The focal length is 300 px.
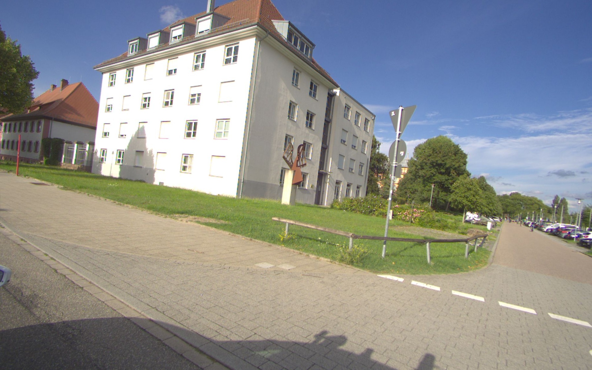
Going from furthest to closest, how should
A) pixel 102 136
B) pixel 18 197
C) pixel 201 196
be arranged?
1. pixel 102 136
2. pixel 201 196
3. pixel 18 197

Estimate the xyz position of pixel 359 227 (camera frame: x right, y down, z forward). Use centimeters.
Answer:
(288, 154, 1411)

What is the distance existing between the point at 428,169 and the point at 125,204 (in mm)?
67709

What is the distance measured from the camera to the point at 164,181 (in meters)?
26.4

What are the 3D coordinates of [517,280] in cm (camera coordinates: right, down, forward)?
(547, 208, 754)

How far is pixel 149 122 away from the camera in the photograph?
93.1 feet

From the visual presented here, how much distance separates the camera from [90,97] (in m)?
51.3

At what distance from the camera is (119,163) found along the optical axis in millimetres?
31833

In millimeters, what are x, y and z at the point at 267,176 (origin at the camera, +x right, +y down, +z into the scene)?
(-2352, -1258, 23732)

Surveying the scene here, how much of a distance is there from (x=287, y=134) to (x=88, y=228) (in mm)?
19380

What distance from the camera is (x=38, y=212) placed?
8.61 m

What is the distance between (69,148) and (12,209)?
126 ft

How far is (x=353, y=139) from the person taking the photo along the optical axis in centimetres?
3602

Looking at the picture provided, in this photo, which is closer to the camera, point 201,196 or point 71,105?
point 201,196

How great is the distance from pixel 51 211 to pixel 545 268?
1602cm

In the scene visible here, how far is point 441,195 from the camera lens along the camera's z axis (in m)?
67.4

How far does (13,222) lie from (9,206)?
273cm

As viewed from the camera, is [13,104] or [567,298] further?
[13,104]

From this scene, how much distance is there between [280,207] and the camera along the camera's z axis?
1895cm

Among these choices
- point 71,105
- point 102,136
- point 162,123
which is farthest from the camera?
point 71,105

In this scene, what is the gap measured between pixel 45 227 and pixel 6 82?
18461 millimetres

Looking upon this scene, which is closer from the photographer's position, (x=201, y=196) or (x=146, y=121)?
(x=201, y=196)

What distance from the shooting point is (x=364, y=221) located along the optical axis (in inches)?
725
